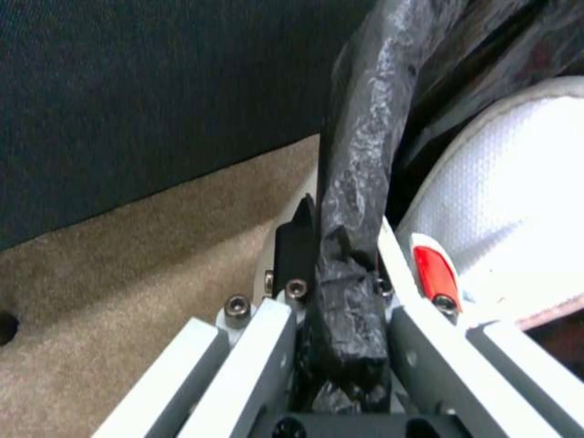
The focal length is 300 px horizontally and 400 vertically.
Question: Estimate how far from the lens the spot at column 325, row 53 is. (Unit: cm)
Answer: 23.0

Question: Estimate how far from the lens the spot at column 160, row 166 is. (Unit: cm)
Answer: 21.7

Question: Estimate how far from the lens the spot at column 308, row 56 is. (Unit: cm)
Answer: 22.2

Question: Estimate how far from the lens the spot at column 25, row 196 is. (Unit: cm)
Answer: 17.9

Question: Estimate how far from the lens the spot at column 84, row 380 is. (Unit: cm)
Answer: 33.9

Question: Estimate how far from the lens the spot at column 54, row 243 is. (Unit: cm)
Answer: 37.5

